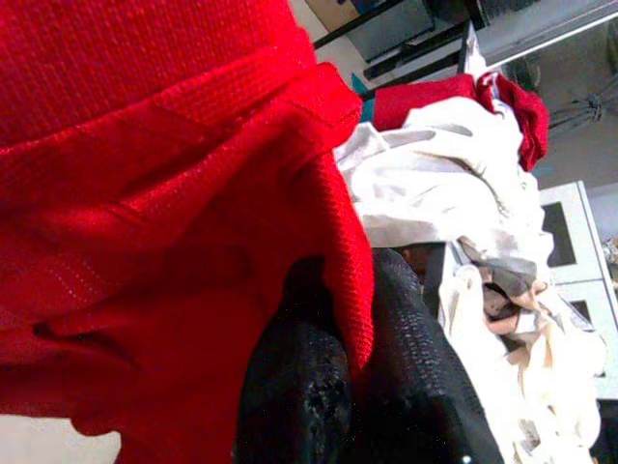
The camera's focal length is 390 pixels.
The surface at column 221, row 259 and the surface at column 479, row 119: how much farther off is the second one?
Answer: 448 mm
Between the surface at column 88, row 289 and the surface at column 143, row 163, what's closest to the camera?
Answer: the surface at column 143, row 163
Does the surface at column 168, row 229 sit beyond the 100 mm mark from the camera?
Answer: no
